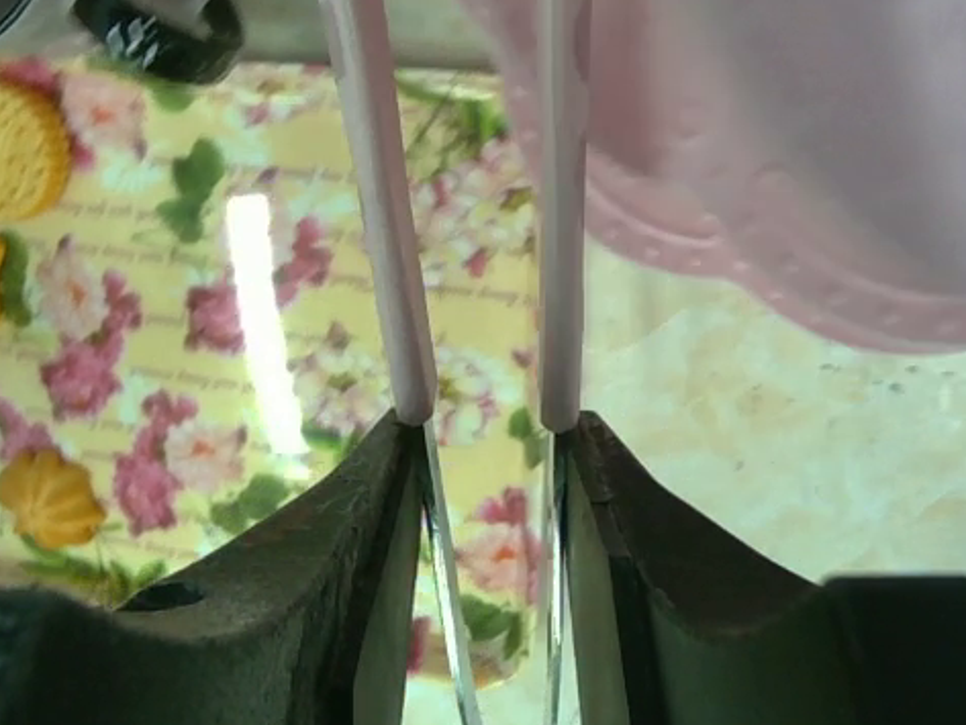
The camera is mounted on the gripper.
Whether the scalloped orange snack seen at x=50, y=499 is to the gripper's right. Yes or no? no
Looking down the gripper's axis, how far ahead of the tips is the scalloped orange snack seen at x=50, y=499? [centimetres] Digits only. 8.1
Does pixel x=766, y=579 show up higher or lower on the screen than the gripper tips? lower
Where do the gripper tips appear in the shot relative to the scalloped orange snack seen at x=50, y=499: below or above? above
